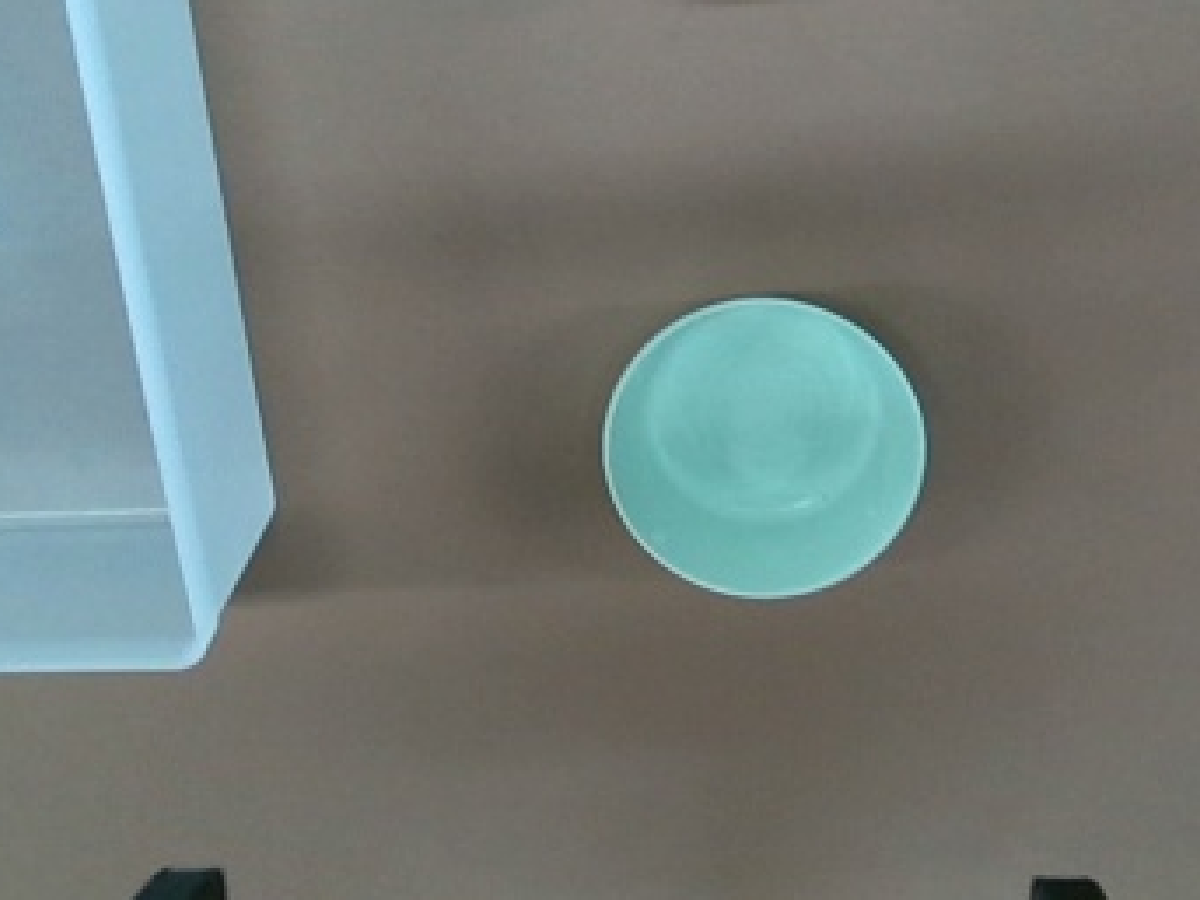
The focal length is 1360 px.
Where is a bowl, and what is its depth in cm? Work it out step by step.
Location: (760, 439)
Edge pixels: (603, 448), (925, 448)
Apparent size = 925 - 603 = 322 px
Physical size ≈ 12.4 cm
Depth = focal length * physical size / apparent size = 1360 * 12.4 / 322 = 52.4 cm
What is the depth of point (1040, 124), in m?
0.51
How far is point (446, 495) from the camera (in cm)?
56.1
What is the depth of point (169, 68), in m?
0.47
